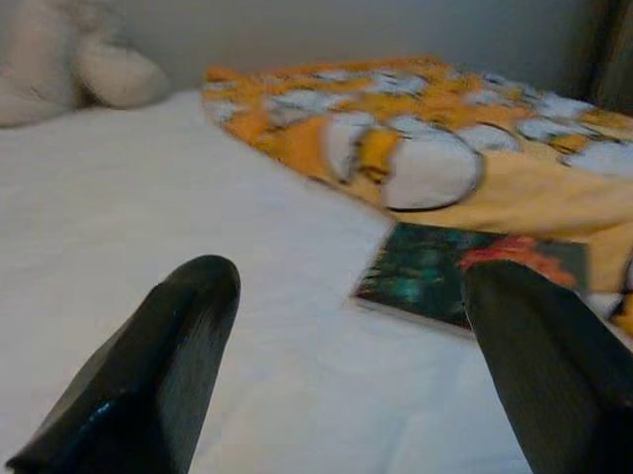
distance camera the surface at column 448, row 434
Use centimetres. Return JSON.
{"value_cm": 28.5}
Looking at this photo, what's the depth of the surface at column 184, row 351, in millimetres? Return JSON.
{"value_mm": 67}
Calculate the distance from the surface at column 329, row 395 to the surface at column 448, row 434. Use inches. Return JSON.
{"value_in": 3.5}
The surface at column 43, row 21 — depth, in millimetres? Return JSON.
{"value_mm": 910}
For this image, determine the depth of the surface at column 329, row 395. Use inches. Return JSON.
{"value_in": 12.0}
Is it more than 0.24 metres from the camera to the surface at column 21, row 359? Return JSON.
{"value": true}
